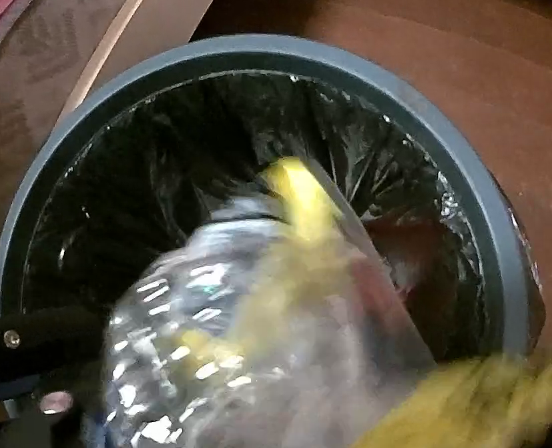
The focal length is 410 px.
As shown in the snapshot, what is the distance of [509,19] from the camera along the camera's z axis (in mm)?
451

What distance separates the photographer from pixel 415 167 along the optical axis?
18.2 cm

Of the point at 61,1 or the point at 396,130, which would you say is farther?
the point at 61,1

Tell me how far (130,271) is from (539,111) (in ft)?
1.61

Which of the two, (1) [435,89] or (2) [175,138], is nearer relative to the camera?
(2) [175,138]

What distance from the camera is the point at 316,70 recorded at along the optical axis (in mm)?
183

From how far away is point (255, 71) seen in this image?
19.9cm

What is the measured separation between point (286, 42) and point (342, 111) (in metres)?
0.04

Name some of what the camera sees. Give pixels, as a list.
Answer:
- crumpled clear plastic bottle (230,394)

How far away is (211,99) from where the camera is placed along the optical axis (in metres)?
0.22

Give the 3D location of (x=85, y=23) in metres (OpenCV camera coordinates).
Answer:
(-0.146, -0.157, 0.267)

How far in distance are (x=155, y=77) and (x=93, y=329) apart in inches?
5.44

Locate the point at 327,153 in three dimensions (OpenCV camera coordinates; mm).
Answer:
(32, -43, 249)

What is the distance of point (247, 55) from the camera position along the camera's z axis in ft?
0.62

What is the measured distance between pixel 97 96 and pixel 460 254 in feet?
0.67

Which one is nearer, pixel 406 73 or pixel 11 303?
pixel 11 303

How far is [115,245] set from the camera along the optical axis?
27.7 cm

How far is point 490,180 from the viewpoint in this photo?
149mm
